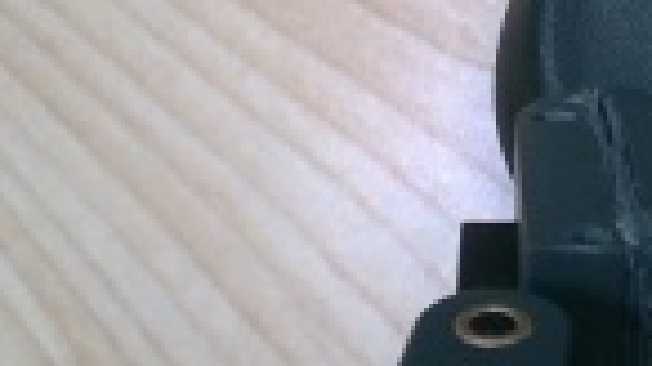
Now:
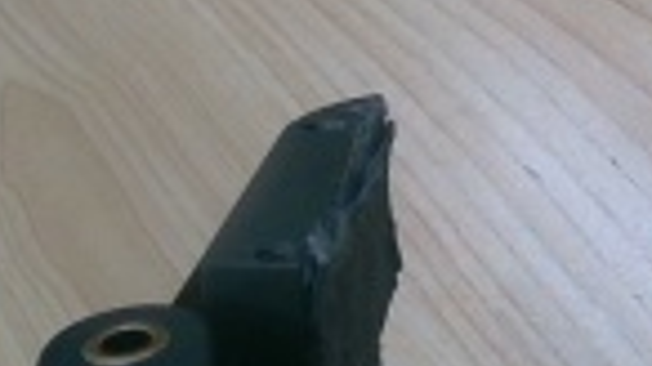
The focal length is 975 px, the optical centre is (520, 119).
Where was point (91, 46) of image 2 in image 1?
out of view
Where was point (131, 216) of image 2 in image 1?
out of view
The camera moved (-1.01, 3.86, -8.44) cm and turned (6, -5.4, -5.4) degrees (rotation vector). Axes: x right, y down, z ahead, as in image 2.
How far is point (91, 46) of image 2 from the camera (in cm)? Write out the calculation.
Match in image 1: out of view, so can't triangulate
Depth by eye ≈ 26.3 cm
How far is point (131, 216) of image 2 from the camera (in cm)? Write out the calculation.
Match in image 1: out of view, so can't triangulate
Depth by eye ≈ 22.7 cm
